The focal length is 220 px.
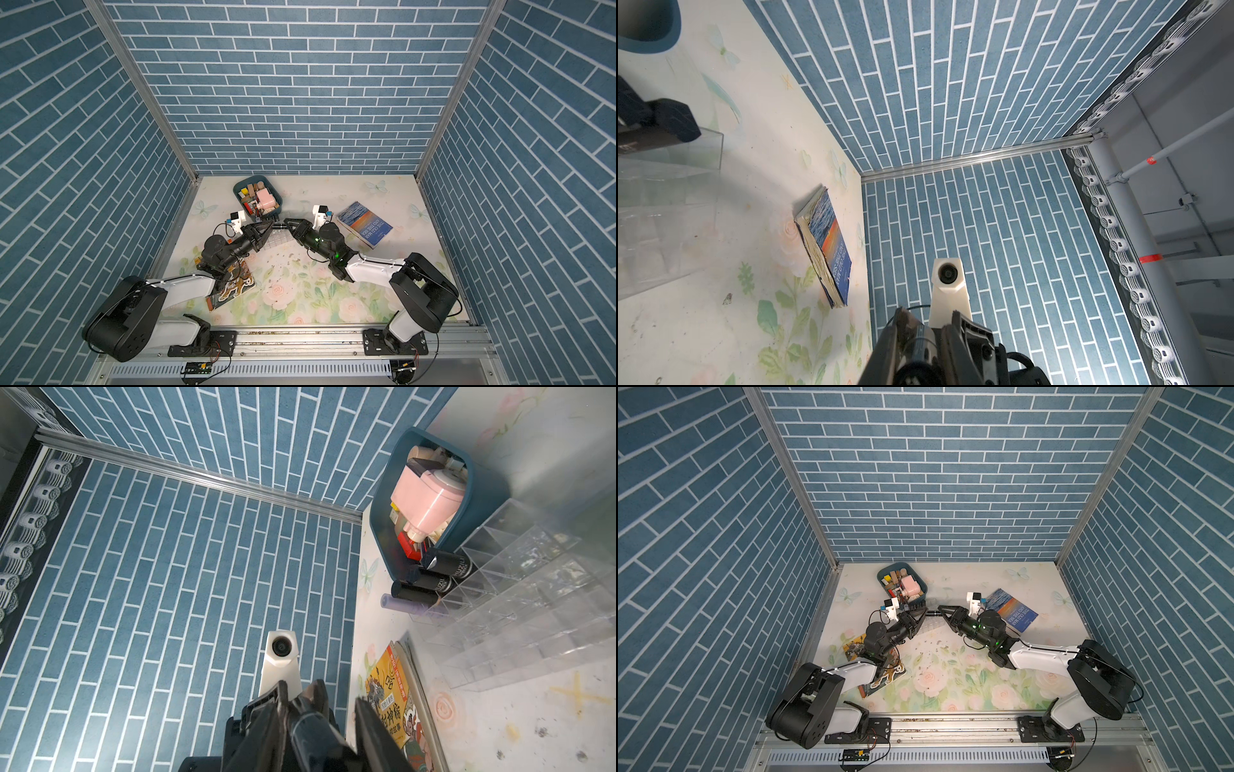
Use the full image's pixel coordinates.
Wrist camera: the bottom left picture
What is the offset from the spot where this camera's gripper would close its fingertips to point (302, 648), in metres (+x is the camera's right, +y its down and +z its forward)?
(-0.027, 0.119, 0.544)

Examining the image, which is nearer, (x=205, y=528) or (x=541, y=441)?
(x=541, y=441)

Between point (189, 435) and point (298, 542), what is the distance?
39.3 cm

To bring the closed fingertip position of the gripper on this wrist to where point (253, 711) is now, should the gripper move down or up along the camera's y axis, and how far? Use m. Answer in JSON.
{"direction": "down", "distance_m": 0.033}

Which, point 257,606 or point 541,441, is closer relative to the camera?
point 541,441

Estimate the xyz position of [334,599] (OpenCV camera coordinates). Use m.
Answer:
(0.077, 0.040, 0.691)

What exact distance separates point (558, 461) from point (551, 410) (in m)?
0.057

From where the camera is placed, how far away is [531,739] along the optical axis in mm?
183

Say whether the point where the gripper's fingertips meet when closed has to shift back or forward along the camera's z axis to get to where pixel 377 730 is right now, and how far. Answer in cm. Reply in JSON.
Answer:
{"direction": "back", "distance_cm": 2.2}

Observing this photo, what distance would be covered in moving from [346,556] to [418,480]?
0.454 m

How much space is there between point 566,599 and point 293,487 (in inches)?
25.65

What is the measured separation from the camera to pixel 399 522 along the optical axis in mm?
400

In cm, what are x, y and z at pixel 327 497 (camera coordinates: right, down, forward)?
(5.5, -27.3, 70.6)

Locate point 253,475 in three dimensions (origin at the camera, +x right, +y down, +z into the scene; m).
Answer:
(-0.178, -0.321, 0.670)

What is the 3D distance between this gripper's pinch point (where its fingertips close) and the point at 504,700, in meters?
0.223

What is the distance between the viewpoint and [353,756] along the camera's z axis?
79 millimetres

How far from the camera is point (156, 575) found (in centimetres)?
62.0

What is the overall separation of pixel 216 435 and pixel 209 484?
17.7 cm

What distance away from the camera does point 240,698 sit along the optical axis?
0.584 metres

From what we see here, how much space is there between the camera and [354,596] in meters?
0.703

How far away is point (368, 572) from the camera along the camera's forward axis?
568 millimetres

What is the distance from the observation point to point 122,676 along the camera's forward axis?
55.5 centimetres

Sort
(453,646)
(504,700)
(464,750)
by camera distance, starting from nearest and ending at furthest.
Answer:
(504,700) → (464,750) → (453,646)

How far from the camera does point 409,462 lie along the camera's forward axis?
0.289m

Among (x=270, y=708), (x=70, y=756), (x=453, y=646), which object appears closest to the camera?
(x=270, y=708)

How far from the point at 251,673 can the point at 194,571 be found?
0.324 meters

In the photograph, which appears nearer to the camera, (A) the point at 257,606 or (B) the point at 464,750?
(B) the point at 464,750
